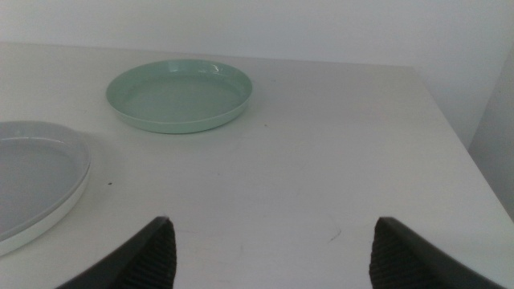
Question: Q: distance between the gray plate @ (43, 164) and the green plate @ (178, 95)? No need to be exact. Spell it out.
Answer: Seven inches.

